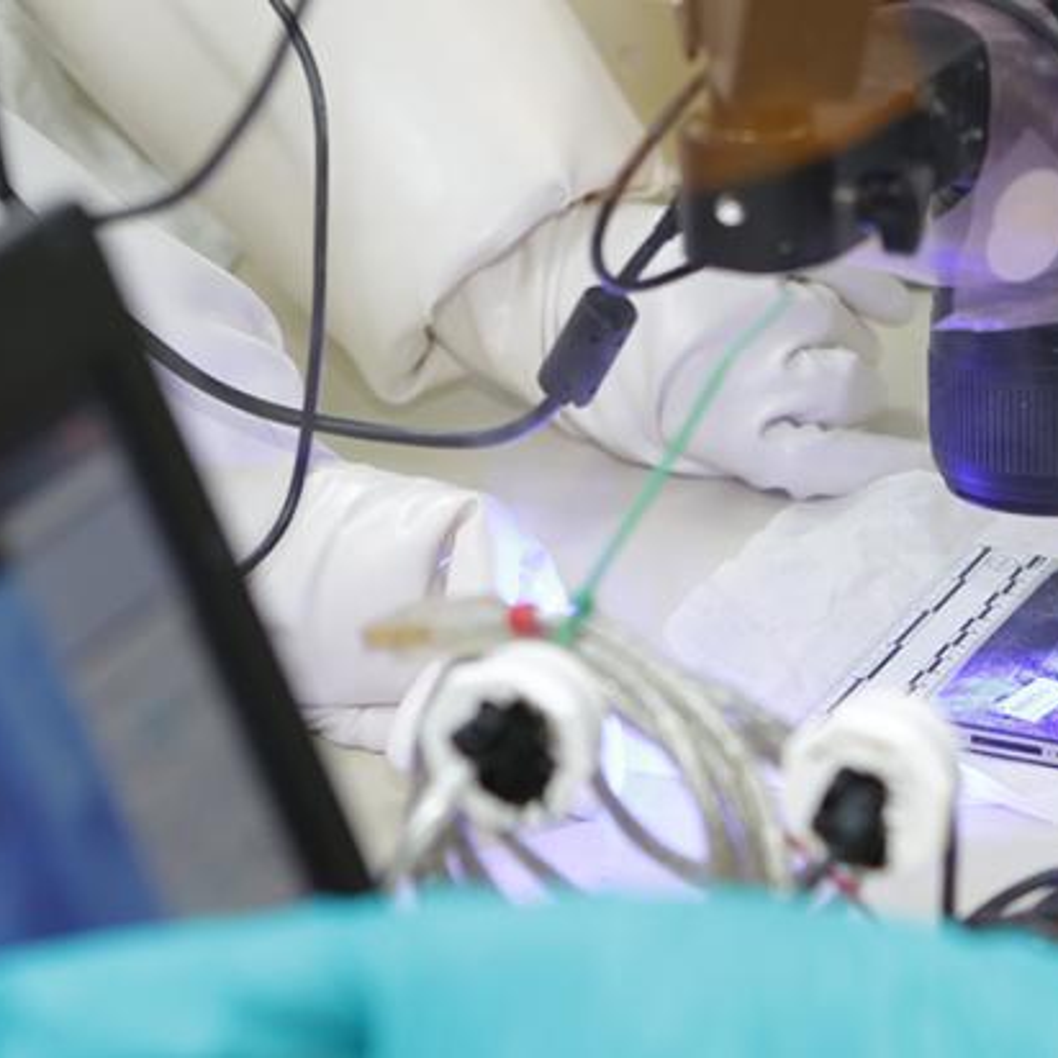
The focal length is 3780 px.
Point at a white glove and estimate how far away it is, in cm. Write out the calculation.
Position in the image: (681, 350)
Edges: (455, 294), (923, 445)
Apparent size = √((923 - 455)² + (445 - 294)²) = 492 px
True size ≈ 19.0 cm
Distance = focal length · true size / apparent size = 3780 · 19.0 / 492 = 146.0 cm
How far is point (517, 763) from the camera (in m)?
0.99
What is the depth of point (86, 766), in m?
0.95
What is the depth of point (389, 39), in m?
1.45
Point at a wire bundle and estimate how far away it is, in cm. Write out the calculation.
Position in the image: (650, 712)
Edges: (365, 633), (771, 807)
Apparent size = √((771 - 365)² + (807 - 633)²) = 442 px
True size ≈ 11.7 cm
Distance = focal length · true size / apparent size = 3780 · 11.7 / 442 = 100.1 cm
